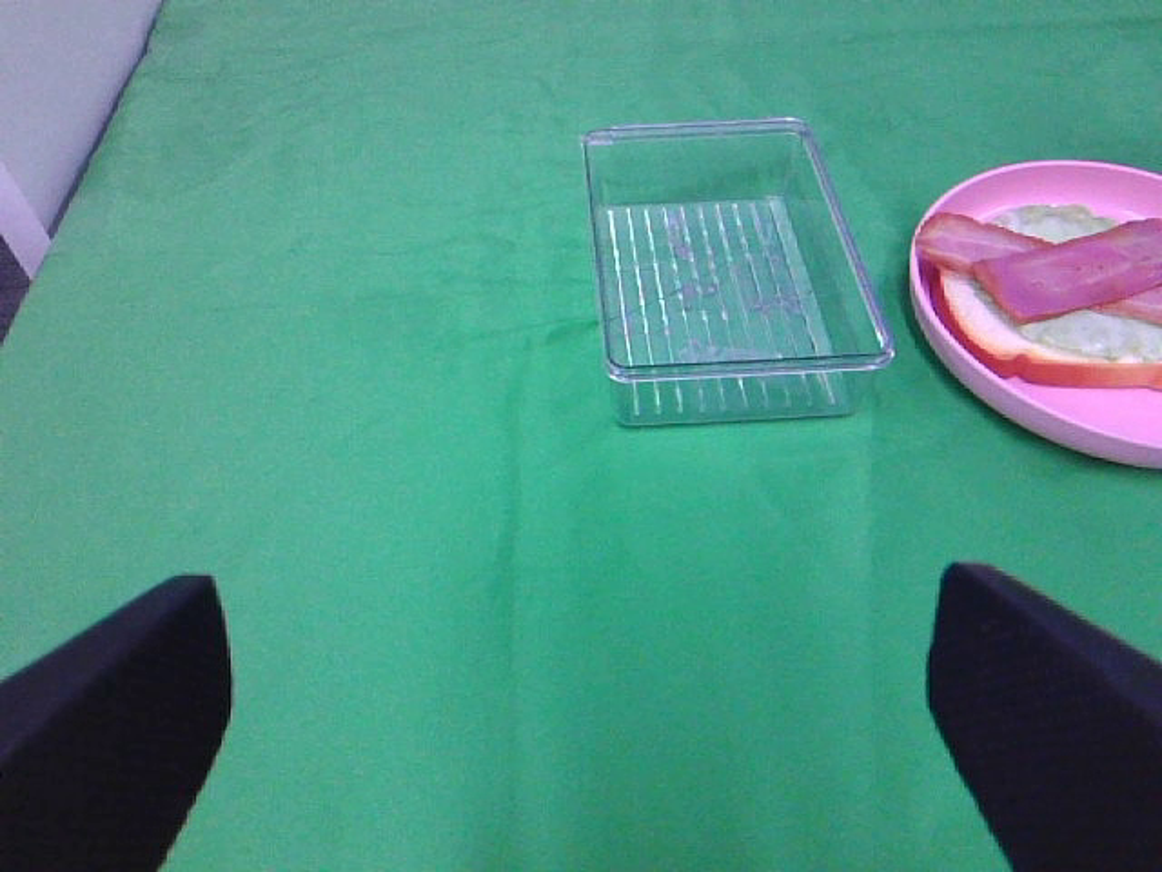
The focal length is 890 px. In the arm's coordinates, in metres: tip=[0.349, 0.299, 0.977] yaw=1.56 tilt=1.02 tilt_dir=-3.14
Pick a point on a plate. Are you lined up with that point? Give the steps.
Plate: at (1102, 422)
Spot straight below the gripper: below the picture
Gap right in the picture ≈ 0.256 m
Gap up in the picture ≈ 0.210 m
Picture right, in the arm's axes = (cos(yaw), sin(yaw)) = (cos(1.56), sin(1.56)) = (0.011, 1.000)
Picture up, in the arm's axes = (-sin(yaw), cos(yaw)) = (-1.000, 0.011)
Move = gap right * picture right + gap up * picture up = 0.256 * (0.011, 1.000) + 0.210 * (-1.000, 0.011) = (-0.207, 0.258) m
New position = tip + move = (0.349, 0.299) + (-0.207, 0.258) = (0.142, 0.557) m
Length of the move = sqrt((-0.207)^2 + 0.258^2) = 0.331 m
Lined up (within 0.02 m)? 0.331 >= 0.02, so no
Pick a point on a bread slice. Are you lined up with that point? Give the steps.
Bread slice: at (977, 326)
Spot straight below the gripper: below the picture
Gap right in the picture ≈ 0.203 m
Gap up in the picture ≈ 0.258 m
Picture right, in the arm's axes = (cos(yaw), sin(yaw)) = (cos(1.56), sin(1.56)) = (0.011, 1.000)
Picture up, in the arm's axes = (-sin(yaw), cos(yaw)) = (-1.000, 0.011)
Move = gap right * picture right + gap up * picture up = 0.203 * (0.011, 1.000) + 0.258 * (-1.000, 0.011) = (-0.256, 0.206) m
New position = tip + move = (0.349, 0.299) + (-0.256, 0.206) = (0.093, 0.505) m
Length of the move = sqrt((-0.256)^2 + 0.206^2) = 0.329 m
Lined up (within 0.02 m)? 0.329 >= 0.02, so no
